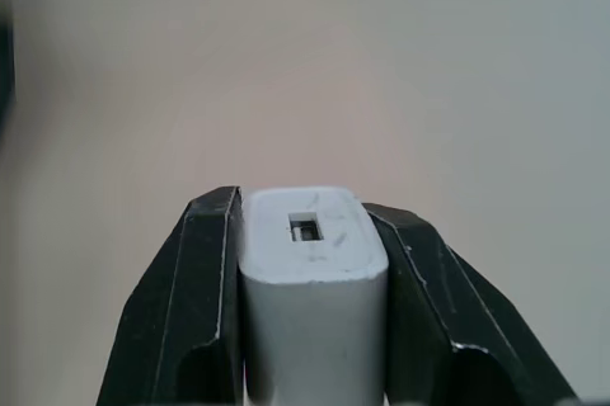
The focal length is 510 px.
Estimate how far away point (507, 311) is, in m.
0.064
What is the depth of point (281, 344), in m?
0.073
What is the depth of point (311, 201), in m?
0.089
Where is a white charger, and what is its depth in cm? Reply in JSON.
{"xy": [311, 258], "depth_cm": 7.4}
